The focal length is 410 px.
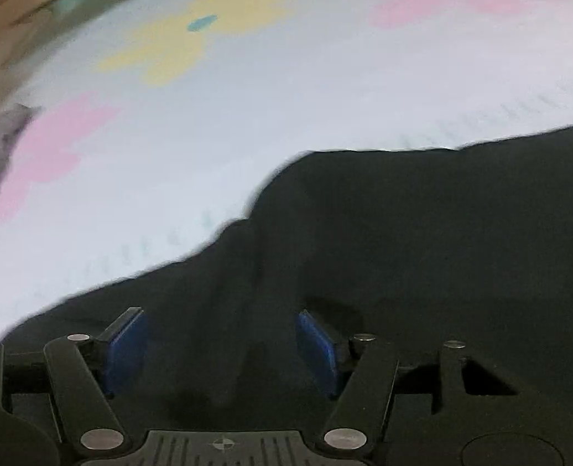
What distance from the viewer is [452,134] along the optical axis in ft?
0.983

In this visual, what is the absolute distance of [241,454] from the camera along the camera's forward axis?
59mm

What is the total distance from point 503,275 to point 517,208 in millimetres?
51

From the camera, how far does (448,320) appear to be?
21.5 centimetres

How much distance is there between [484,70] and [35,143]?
0.580 meters

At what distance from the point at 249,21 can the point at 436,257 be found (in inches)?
17.61

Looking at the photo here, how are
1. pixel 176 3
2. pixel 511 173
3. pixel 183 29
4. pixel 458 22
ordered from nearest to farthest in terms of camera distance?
pixel 511 173, pixel 458 22, pixel 183 29, pixel 176 3

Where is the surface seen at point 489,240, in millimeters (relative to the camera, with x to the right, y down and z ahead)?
(126, 5, 236)

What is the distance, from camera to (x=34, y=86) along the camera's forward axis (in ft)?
2.153

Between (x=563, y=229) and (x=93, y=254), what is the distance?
36.4 centimetres

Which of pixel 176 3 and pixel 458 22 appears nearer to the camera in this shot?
pixel 458 22

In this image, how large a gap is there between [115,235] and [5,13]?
1.123m

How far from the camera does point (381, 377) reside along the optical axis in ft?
0.281

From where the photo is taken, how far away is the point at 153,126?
0.432 metres

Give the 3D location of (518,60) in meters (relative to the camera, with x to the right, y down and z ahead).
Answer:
(0.230, -0.161, 0.332)

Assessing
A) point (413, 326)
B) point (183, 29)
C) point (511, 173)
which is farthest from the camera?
point (183, 29)

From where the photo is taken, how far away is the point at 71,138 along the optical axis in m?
0.486

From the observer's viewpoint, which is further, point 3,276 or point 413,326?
point 3,276

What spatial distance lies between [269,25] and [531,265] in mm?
444

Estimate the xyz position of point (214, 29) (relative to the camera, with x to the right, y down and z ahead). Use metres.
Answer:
(-0.098, -0.297, 0.550)

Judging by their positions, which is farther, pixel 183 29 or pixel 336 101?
pixel 183 29

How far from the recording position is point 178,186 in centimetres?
35.4

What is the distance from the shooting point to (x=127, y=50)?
1.973 feet
